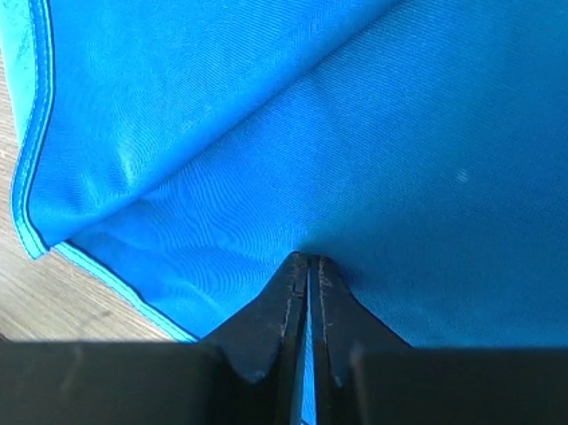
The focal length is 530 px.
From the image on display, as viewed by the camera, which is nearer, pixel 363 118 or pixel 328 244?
pixel 363 118

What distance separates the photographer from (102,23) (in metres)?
0.171

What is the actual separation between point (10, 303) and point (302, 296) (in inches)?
12.94

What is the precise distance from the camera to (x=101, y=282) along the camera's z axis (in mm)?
261

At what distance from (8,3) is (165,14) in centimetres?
8.0

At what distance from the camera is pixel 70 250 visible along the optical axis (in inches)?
9.53

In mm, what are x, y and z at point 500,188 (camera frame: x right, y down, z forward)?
(45, -5, 106)

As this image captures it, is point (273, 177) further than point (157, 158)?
No

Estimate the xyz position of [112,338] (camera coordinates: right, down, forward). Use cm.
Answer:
(-8.9, 6.6, 28.0)

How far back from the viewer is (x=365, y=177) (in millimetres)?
128

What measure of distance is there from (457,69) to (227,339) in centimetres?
6.8

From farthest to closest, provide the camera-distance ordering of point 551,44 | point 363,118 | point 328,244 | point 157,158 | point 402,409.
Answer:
1. point 157,158
2. point 328,244
3. point 363,118
4. point 551,44
5. point 402,409

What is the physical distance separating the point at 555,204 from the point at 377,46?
0.162ft

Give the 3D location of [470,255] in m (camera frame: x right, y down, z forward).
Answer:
(0.042, 0.010, 0.117)

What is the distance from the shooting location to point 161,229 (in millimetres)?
196

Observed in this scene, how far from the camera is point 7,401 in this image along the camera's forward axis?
34 mm

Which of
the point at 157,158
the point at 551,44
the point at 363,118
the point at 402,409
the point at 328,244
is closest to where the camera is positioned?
the point at 402,409

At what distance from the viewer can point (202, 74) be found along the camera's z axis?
150 millimetres

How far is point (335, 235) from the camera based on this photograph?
142 millimetres

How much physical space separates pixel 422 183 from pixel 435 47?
0.030 m

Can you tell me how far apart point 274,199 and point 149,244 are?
0.075 metres

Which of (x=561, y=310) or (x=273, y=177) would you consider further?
(x=273, y=177)

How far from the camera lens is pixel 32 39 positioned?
195mm
